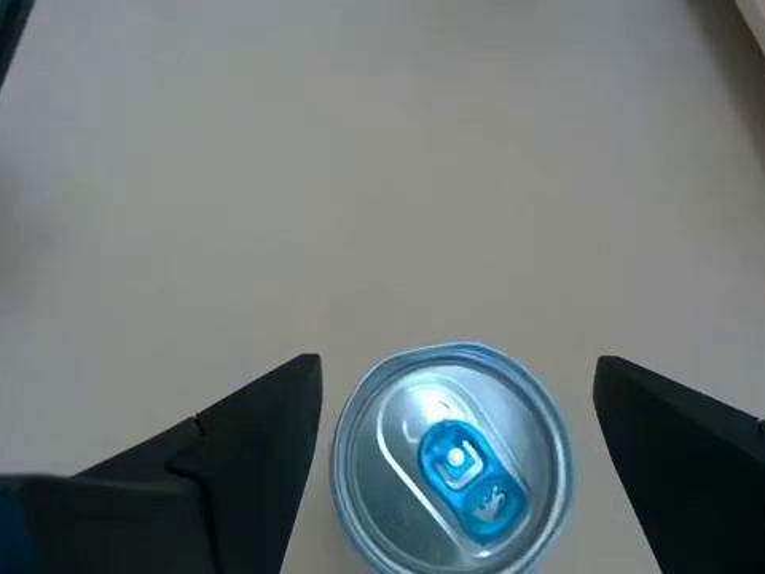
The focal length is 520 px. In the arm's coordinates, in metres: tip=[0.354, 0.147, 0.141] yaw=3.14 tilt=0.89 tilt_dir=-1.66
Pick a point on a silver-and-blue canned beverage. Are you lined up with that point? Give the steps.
Silver-and-blue canned beverage: at (455, 479)
Spot straight below the gripper: (462, 379)
Gap right in the image ≈ -0.002 m
Gap up in the image ≈ -0.021 m
Image right, in the arm's axes = (cos(yaw), sin(yaw)) = (cos(3.14), sin(3.14)) = (-1.000, 0.002)
Image up, in the arm's axes = (-sin(yaw), cos(yaw)) = (-0.002, -1.000)
Move = gap right * image right + gap up * image up = -0.002 * (-1.000, 0.002) + (-0.021) * (-0.002, -1.000) = (0.002, 0.021) m
Target = tip + move = (0.354, 0.147) + (0.002, 0.021) = (0.356, 0.168) m
Distance to move = sqrt(0.002^2 + 0.021^2) = 0.021 m
Lined up (within 0.02 m)? 0.021 >= 0.02, so no
